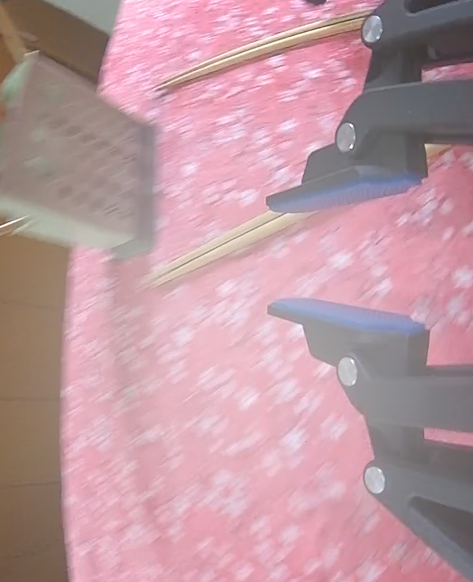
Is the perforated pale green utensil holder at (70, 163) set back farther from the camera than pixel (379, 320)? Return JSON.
{"value": true}
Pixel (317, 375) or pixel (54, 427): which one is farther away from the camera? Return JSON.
{"value": "pixel (54, 427)"}
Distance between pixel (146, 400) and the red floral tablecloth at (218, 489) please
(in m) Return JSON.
{"value_m": 0.093}
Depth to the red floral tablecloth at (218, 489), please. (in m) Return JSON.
{"value_m": 0.221}
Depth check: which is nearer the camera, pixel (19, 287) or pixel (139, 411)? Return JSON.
{"value": "pixel (139, 411)"}
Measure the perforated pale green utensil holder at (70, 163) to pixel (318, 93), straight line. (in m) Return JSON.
{"value_m": 0.182}
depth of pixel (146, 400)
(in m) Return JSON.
{"value_m": 0.273}
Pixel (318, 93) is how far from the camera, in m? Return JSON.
{"value_m": 0.214}
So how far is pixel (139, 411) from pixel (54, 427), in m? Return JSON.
{"value_m": 1.316}
